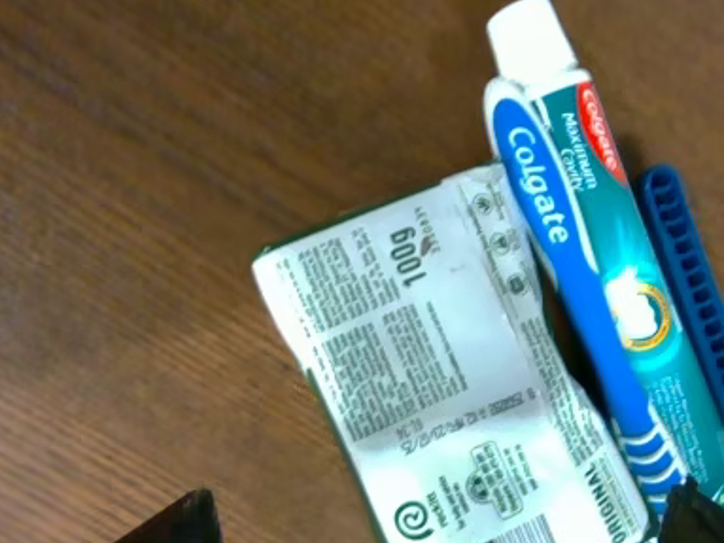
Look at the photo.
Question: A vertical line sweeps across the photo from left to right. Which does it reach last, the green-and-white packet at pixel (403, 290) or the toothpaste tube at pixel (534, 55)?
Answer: The toothpaste tube.

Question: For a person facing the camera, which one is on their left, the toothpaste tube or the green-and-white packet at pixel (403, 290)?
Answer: The toothpaste tube.

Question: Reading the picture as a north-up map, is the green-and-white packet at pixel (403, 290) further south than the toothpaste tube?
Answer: Yes.

